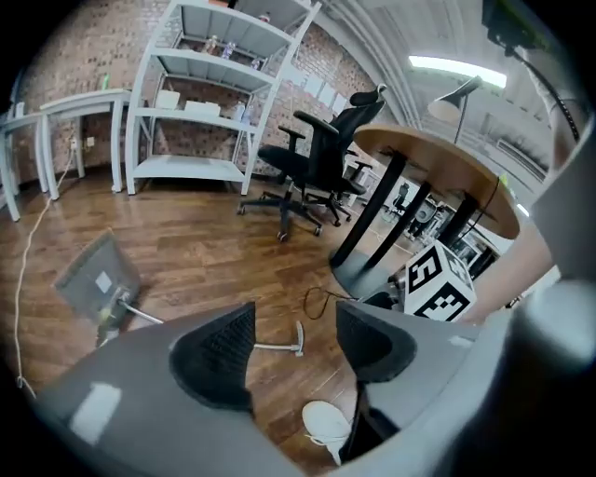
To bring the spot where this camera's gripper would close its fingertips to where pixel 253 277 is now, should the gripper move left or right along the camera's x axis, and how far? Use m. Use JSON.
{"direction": "left", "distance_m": 0.212}

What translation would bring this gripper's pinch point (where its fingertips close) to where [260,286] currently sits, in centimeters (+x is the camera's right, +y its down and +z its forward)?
(-17.6, 15.6, 46.9)

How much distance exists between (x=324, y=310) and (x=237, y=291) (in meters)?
0.389

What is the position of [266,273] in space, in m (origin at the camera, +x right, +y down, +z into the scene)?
(-0.155, 0.169, 0.652)

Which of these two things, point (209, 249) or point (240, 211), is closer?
point (209, 249)

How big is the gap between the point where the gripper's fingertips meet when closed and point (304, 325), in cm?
49.7

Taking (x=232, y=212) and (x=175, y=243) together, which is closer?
(x=175, y=243)

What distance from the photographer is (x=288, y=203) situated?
101.1 centimetres

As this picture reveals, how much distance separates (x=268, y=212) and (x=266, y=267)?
0.585 metres

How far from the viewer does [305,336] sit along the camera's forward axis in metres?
0.472

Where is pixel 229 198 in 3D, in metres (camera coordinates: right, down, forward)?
(-0.578, -0.327, 1.077)

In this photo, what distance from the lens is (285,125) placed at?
1.467 meters

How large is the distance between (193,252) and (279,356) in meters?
0.564

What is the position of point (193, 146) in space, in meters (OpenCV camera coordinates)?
(-1.095, -0.948, 1.097)

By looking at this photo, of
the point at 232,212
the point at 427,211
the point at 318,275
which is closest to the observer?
the point at 318,275

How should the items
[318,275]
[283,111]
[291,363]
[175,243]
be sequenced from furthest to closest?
1. [283,111]
2. [318,275]
3. [175,243]
4. [291,363]

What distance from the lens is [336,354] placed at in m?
0.444

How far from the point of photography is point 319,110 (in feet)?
5.038

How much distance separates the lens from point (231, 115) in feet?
3.624

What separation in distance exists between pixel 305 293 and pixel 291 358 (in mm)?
300

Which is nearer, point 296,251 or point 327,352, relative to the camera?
point 327,352

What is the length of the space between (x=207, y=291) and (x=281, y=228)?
1.800 feet

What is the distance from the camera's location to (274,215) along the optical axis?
1.129 meters

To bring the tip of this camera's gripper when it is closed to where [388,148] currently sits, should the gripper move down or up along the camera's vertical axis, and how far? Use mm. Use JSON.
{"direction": "up", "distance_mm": 443}

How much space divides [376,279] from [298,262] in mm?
603

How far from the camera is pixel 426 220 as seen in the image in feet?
7.134

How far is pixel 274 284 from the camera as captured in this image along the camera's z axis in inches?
24.27
